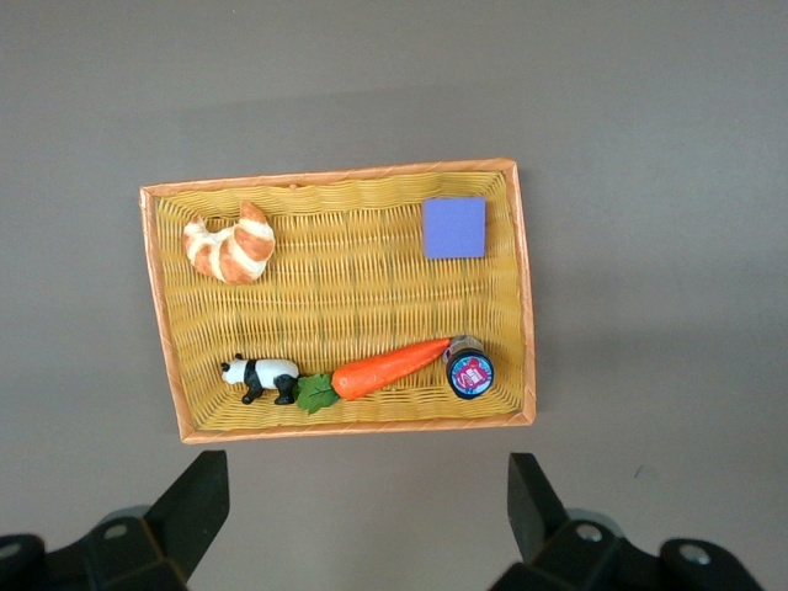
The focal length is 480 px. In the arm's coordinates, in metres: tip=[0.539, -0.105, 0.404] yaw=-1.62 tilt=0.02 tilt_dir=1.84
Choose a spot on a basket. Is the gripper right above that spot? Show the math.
Basket: at (349, 289)
Going straight down, the gripper lands at: (397, 321)
Offset right in the picture ≈ -0.056 m
Offset up in the picture ≈ 0.037 m
Picture right, in the arm's axes = (cos(yaw), sin(yaw)) = (cos(-1.62), sin(-1.62)) = (-0.049, -0.999)
Picture up, in the arm's axes = (-sin(yaw), cos(yaw)) = (0.999, -0.049)
Move = offset right * picture right + offset up * picture up = -0.056 * (-0.049, -0.999) + 0.037 * (0.999, -0.049) = (0.040, 0.054) m
Goal = tip + move = (0.539, -0.105) + (0.040, 0.054) = (0.579, -0.051) m
Distance to move = sqrt(0.040^2 + 0.054^2) = 0.067 m
Lined up (within 0.02 m)? 0.067 >= 0.02, so no
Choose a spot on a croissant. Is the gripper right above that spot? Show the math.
Croissant: at (234, 255)
Going straight down, the gripper lands at: (397, 321)
Offset right in the picture ≈ -0.171 m
Offset up in the picture ≈ 0.080 m
Picture right, in the arm's axes = (cos(yaw), sin(yaw)) = (cos(-1.62), sin(-1.62)) = (-0.049, -0.999)
Picture up, in the arm's axes = (-sin(yaw), cos(yaw)) = (0.999, -0.049)
Move = offset right * picture right + offset up * picture up = -0.171 * (-0.049, -0.999) + 0.080 * (0.999, -0.049) = (0.088, 0.167) m
Goal = tip + move = (0.539, -0.105) + (0.088, 0.167) = (0.627, 0.062) m
Distance to move = sqrt(0.088^2 + 0.167^2) = 0.189 m
Lined up (within 0.02 m)? 0.189 >= 0.02, so no
